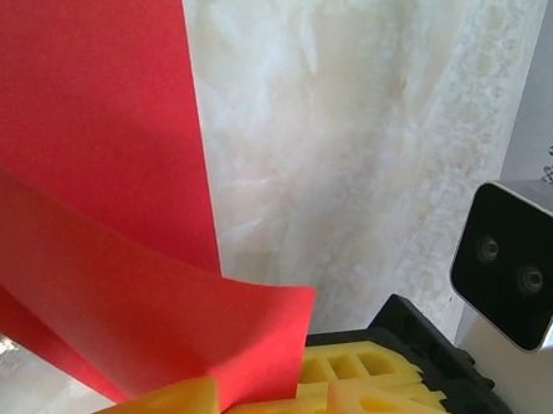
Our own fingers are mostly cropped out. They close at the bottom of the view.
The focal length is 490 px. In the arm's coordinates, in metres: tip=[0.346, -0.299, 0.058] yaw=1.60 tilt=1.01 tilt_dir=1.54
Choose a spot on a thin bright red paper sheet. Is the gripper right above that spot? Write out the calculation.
Thin bright red paper sheet: pixel (45, 194)
Where the gripper would land: (121, 324)
Gap right in the picture ≈ -0.012 m
Gap up in the picture ≈ 0.038 m
Picture right, in the arm's axes = (cos(yaw), sin(yaw)) = (cos(1.60), sin(1.60)) = (-0.029, 1.000)
Picture up, in the arm's axes = (-sin(yaw), cos(yaw)) = (-1.000, -0.029)
Move = gap right · picture right + gap up · picture up = -0.012 · (-0.029, 1.000) + 0.038 · (-1.000, -0.029) = (-0.038, -0.013) m
Target = tip + move = (0.346, -0.299) + (-0.038, -0.013) = (0.308, -0.312) m
Distance to move = √((-0.038)² + (-0.013)²) = 0.040 m
Lined up (within 0.02 m)? 0.040 ≥ 0.02, so no
